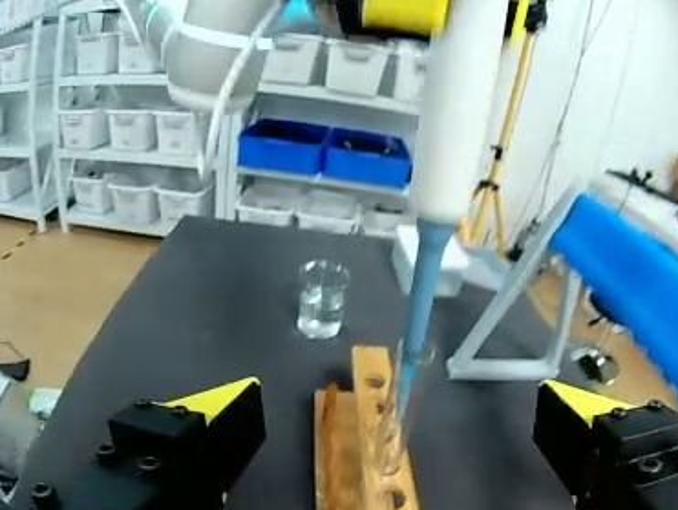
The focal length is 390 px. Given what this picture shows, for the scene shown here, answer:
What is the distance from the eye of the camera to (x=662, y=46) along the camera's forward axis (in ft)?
5.972

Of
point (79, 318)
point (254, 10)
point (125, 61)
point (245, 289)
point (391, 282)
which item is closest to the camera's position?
point (254, 10)

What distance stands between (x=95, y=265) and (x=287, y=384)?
6.356 ft

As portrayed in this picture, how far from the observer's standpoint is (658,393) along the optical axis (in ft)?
4.604

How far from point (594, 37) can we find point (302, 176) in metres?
2.162

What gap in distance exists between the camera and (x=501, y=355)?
1.676 ft

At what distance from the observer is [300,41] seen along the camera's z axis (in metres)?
1.531

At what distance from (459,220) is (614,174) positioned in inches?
98.27

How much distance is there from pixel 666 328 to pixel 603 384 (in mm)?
1780

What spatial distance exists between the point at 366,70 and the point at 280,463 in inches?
63.72

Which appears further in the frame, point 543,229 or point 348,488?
point 543,229

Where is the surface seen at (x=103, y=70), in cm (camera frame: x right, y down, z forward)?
(-135.2, -98.4, 166.6)

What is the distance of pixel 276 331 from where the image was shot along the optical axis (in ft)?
1.672

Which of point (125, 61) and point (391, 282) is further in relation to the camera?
point (125, 61)

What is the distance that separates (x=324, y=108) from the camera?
7.341ft

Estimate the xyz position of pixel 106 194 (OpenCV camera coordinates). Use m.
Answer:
(-1.446, -0.354, 2.048)

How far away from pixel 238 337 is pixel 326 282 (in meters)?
0.139

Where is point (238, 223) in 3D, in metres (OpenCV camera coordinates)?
(-0.209, -0.063, 0.780)

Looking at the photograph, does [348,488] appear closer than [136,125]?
Yes

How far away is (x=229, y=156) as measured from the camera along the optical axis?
73.10 inches

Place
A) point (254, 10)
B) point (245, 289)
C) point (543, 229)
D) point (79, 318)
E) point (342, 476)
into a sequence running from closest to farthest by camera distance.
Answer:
1. point (254, 10)
2. point (342, 476)
3. point (543, 229)
4. point (245, 289)
5. point (79, 318)

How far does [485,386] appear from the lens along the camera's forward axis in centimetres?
45.2

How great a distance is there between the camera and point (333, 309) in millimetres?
489
